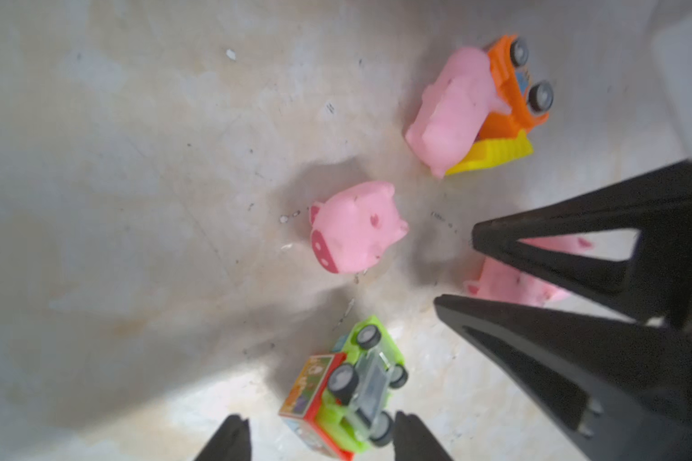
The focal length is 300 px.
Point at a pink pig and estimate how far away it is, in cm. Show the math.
Position in the image: (357, 228)
Endpoints: (342, 191), (373, 265)
Size in pixels = √((373 − 342)² + (265 − 191)²) = 80 px
Physical size ≈ 3.0 cm
Distance = focal length × physical size ÷ size in pixels = 300 × 3.0 ÷ 80 = 11.2 cm
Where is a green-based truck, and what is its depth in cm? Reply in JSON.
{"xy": [348, 391], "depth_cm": 10.7}
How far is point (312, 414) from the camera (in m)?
0.11
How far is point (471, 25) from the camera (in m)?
0.16
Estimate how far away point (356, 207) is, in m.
0.12
